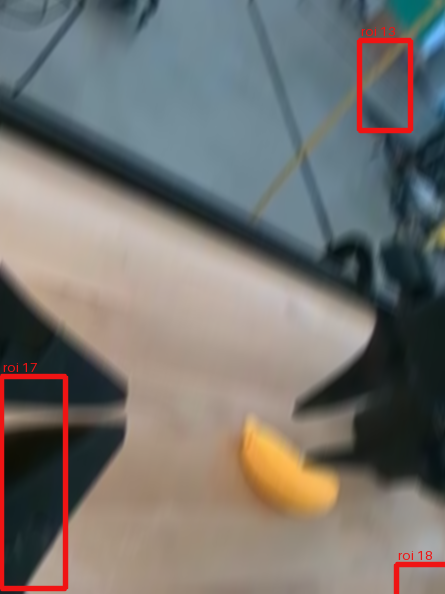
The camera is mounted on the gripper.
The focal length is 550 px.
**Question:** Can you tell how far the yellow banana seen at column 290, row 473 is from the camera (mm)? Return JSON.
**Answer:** {"answer_mm": 371}

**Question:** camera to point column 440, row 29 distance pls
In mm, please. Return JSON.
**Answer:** {"answer_mm": 5613}

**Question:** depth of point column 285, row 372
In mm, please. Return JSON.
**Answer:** {"answer_mm": 478}

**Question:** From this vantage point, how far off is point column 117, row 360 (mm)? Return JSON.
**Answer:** {"answer_mm": 345}

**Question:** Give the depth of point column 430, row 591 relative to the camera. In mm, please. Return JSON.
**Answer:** {"answer_mm": 463}

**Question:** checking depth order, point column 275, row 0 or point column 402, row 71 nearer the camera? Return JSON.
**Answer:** {"answer": "point column 275, row 0"}

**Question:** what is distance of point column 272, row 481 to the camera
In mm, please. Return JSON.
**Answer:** {"answer_mm": 368}

